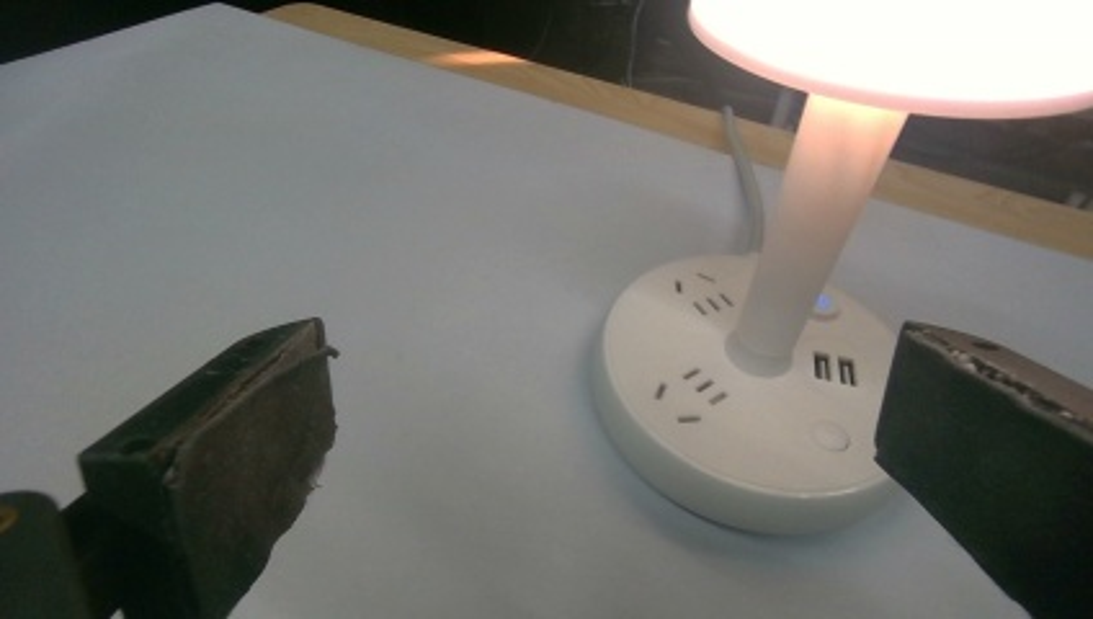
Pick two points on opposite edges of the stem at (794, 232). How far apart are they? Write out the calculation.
Actual size: about 2.1 cm
Edges: (768, 224), (841, 248)
Apparent size = sqrt((841 - 768)^2 + (248 - 224)^2) = 77 px
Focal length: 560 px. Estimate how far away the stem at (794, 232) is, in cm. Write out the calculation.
Distance = focal length * actual size / apparent size = 560 * 2.1 / 77 = 15.3 cm
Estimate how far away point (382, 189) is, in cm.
32.8
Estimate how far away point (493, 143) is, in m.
0.370
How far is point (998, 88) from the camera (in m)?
0.109
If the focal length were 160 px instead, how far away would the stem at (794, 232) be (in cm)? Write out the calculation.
Distance = focal length * actual size / apparent size = 160 * 2.1 / 77 = 4.4 cm
